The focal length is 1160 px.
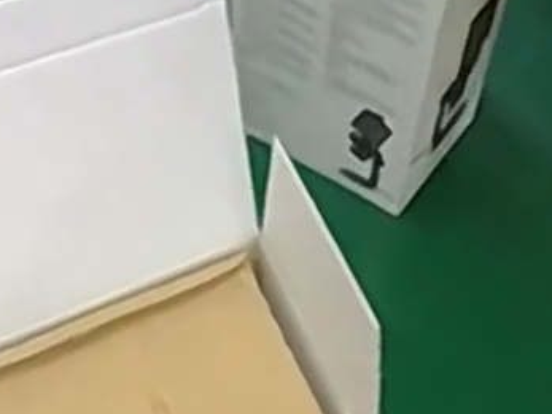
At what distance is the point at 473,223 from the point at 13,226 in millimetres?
961

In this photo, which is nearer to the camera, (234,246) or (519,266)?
(234,246)

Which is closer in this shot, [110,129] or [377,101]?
[110,129]

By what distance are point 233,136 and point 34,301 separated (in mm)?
105

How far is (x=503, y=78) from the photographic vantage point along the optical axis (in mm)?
1275

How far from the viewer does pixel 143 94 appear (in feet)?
1.456

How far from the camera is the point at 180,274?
0.490 meters

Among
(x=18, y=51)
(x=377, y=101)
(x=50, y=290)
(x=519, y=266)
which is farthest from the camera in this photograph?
(x=519, y=266)

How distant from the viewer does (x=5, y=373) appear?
1.516ft

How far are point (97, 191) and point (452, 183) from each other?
94.8 centimetres

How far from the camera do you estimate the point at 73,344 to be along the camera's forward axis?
47.3cm

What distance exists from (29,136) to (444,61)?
0.348 m

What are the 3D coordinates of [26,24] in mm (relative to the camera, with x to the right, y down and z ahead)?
(-89, -65, 407)

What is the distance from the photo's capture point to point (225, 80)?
46.4 centimetres

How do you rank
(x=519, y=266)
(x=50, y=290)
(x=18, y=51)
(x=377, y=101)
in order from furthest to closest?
(x=519, y=266)
(x=377, y=101)
(x=50, y=290)
(x=18, y=51)

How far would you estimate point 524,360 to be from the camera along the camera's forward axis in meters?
1.353

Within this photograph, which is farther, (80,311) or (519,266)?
(519,266)

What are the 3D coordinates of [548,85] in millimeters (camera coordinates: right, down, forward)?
(293, -132, 1259)

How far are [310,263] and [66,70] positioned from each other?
13.2 centimetres

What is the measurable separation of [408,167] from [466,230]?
0.581m

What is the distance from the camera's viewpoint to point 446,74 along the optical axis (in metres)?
0.726

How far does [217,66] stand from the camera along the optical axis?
458 mm

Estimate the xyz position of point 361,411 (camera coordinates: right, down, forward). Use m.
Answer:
(0.033, 0.079, 0.458)
